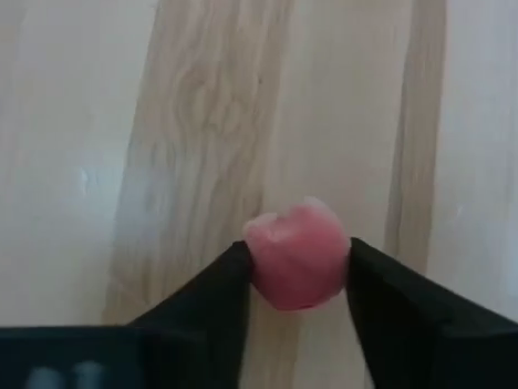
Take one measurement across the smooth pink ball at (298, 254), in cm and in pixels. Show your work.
Actual size ≈ 2.7 cm
Opposite edges: (283, 214), (317, 304)
Size in the image = √((317 − 283)² + (304 − 214)²) = 96 px
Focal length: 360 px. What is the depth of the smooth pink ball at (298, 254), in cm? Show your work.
Distance = focal length × actual size ÷ size in the image = 360 × 2.7 ÷ 96 = 10.1 cm
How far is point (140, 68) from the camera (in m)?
0.12
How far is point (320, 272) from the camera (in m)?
0.10
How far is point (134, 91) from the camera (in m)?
0.12
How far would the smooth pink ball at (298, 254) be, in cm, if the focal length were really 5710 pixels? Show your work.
Distance = focal length × actual size ÷ size in the image = 5710 × 2.7 ÷ 96 = 160.6 cm
